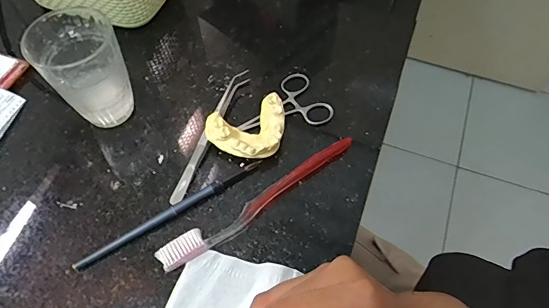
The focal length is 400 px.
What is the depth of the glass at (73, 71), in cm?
34.9
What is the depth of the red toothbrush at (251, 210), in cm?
33.2
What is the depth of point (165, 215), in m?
0.324
